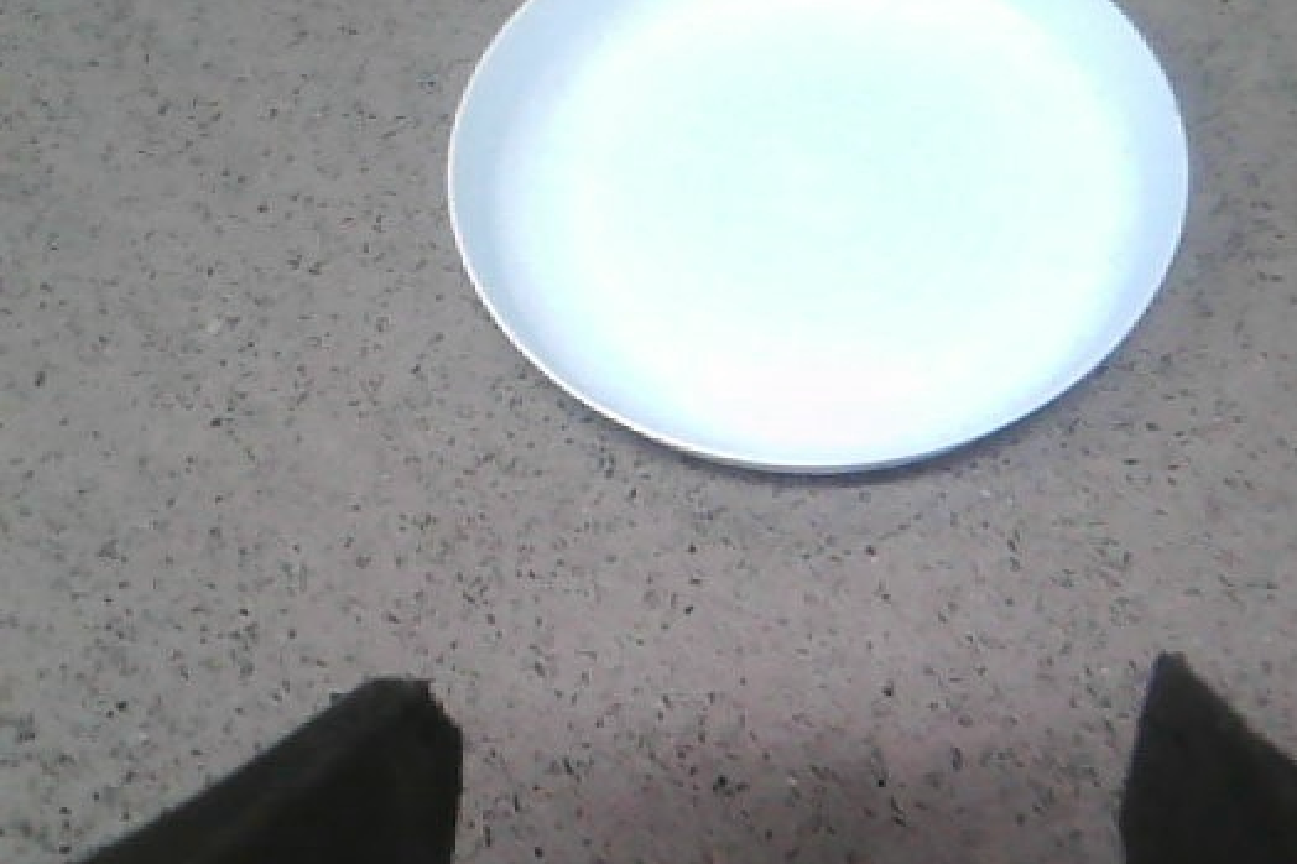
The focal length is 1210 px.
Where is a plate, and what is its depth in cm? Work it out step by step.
Pixel: (810, 214)
Edges: (451, 214), (1181, 214)
Apparent span = 1181 - 451 = 730 px
Physical span ≈ 17.8 cm
Depth = focal length * physical span / apparent span = 1210 * 17.8 / 730 = 29.5 cm
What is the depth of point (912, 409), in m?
0.292
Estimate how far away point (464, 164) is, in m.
0.307
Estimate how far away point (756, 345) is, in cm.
30.2
